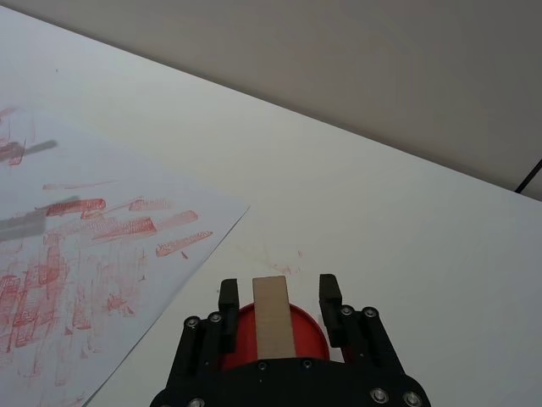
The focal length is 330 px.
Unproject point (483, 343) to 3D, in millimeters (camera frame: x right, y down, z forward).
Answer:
(139, 91, 214)

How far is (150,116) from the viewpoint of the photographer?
34.9 cm

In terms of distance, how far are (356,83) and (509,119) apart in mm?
132

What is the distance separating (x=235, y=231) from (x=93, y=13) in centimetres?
38.5

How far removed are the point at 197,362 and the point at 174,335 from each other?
3.13 inches

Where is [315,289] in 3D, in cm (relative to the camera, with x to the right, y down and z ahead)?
(3.2, 6.0, 23.4)

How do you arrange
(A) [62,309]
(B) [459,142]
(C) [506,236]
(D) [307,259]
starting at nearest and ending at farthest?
(A) [62,309], (D) [307,259], (C) [506,236], (B) [459,142]

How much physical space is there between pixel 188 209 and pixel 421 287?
186 mm

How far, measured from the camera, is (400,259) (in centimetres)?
25.5

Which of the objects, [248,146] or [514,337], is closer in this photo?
[514,337]

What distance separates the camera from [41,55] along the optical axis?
0.416 meters

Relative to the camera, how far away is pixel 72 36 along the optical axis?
1.495ft

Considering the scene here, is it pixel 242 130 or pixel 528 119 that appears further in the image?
pixel 242 130

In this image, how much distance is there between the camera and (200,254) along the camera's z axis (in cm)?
24.2

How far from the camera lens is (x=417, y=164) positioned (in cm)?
32.1

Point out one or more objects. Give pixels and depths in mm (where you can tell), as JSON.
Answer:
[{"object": "table", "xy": [406, 220], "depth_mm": 278}, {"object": "red round disc", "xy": [306, 333]}]

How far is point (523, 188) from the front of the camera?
303 mm

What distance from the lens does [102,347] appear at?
19.1cm
